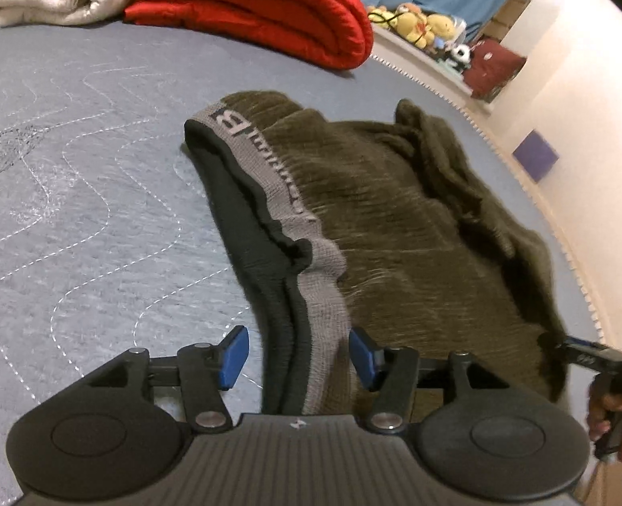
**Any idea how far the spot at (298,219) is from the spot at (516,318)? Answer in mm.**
Straight line: 320 mm.

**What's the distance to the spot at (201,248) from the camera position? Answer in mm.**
203 mm from the camera.

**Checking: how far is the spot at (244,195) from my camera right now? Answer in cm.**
I'd estimate 22.8 cm.

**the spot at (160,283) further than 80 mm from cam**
Yes.

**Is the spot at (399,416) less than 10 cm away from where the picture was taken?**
Yes.

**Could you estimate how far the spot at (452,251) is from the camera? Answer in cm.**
It's roughly 31.2 cm from the lens.

